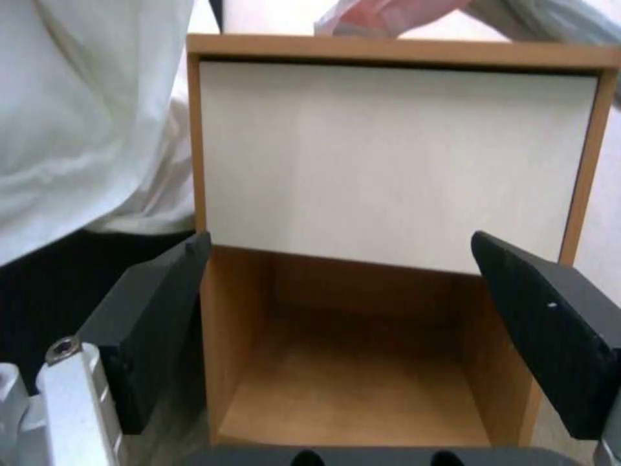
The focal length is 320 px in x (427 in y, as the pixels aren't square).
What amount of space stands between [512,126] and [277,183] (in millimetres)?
217

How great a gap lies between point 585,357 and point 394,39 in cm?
23.5

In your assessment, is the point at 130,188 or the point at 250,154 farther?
the point at 250,154

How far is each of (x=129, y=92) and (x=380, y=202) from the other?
0.715 ft

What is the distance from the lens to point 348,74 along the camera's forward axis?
28.4 centimetres

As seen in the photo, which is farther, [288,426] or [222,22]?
[222,22]

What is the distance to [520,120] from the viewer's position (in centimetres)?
26.9

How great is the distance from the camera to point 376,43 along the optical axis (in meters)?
0.266

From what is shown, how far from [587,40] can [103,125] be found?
0.418 metres

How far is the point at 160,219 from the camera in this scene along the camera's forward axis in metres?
0.368

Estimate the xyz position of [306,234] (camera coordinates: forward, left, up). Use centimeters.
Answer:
(33.1, 0.5, -0.2)

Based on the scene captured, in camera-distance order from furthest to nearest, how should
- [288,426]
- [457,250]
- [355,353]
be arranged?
[355,353] > [288,426] > [457,250]

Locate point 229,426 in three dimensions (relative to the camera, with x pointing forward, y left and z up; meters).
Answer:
(0.432, 0.113, -0.201)

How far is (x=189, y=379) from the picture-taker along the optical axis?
1.907ft

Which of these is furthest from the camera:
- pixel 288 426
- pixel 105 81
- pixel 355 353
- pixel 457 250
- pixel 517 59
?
pixel 355 353

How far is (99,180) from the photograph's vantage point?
209 millimetres

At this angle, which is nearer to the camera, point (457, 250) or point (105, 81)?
point (105, 81)

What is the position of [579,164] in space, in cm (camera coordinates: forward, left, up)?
(27.1, -23.3, 4.4)

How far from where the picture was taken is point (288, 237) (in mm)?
335

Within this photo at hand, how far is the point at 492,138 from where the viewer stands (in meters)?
0.276

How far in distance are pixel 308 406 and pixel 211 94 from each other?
34.7cm

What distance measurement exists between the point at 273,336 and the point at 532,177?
455mm

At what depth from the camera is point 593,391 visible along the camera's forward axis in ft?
0.242
